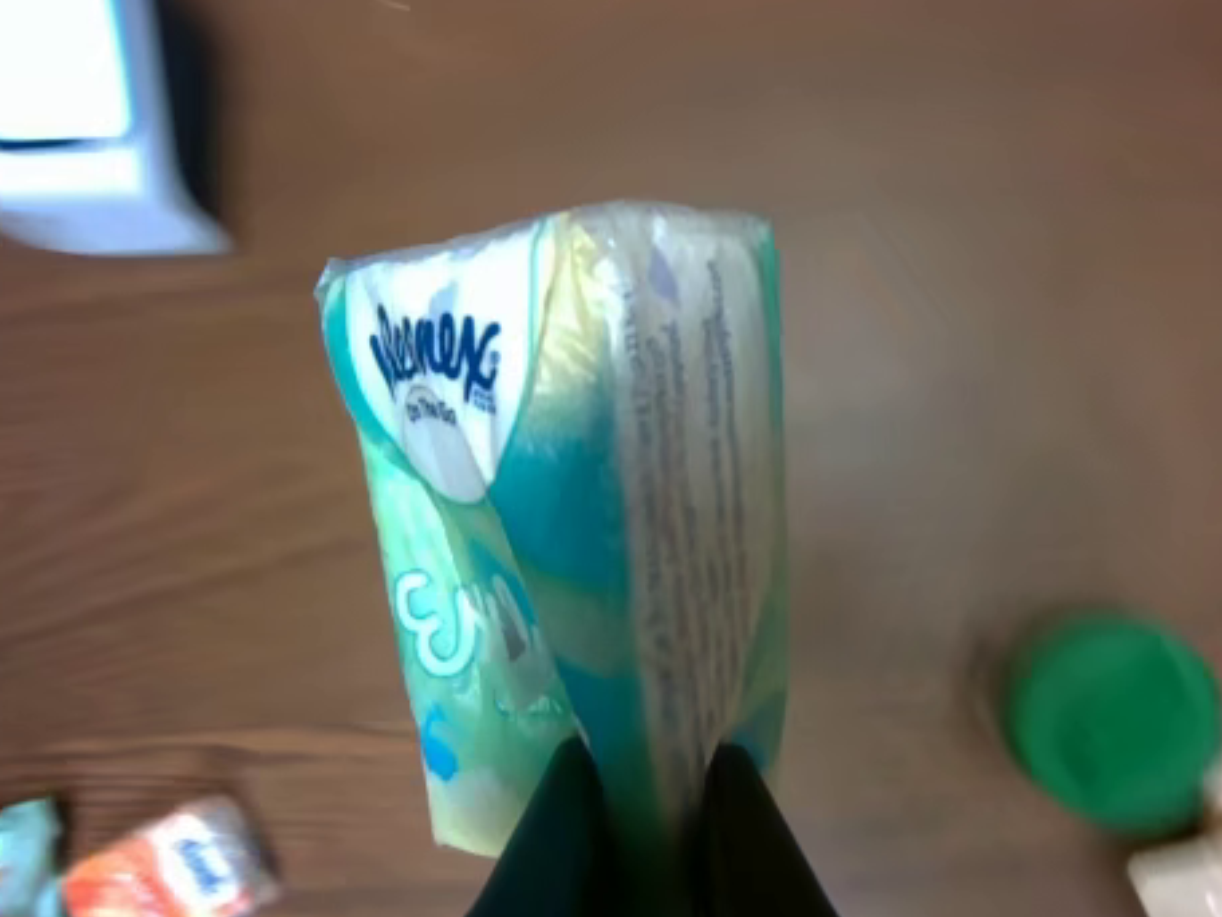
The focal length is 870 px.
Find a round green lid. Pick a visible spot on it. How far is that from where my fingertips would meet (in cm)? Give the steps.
Where the fingertips would meet: at (679, 790), depth ≈ 9.5 cm
Round green lid: at (1113, 711), depth ≈ 27.7 cm
Ahead = object depth - fingertip depth = 27.7 - 9.5 = 18.2 cm
Right of the fingertips ≈ 13.9 cm
Down from the fingertips ≈ 4.2 cm
Straight-line distance = √(ahead² + right² + down²) = √(18.2² + 13.9² + 4.2²) = 23.3 cm
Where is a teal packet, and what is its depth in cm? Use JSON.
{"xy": [556, 344], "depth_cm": 7.0}
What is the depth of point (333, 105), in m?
0.399
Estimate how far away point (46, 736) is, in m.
0.405
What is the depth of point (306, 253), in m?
0.398
